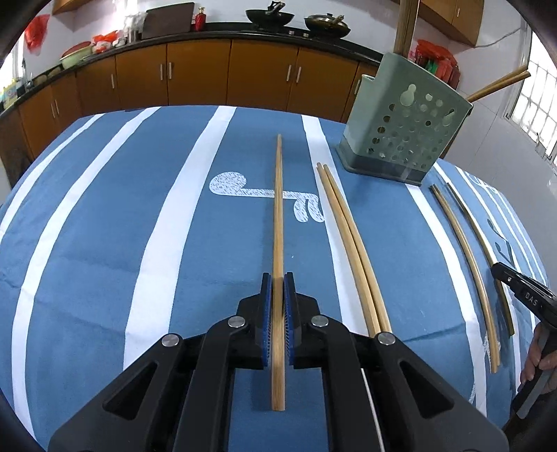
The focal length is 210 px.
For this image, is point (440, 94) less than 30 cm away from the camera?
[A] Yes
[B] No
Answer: [A]
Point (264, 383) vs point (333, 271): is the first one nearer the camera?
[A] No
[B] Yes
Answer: [B]
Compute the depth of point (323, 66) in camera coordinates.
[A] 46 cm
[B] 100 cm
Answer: [B]
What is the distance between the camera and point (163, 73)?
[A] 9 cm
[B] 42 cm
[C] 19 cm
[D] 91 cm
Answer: [D]
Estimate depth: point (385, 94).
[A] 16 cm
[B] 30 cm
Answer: [A]
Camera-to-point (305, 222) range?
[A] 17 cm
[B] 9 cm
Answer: [A]
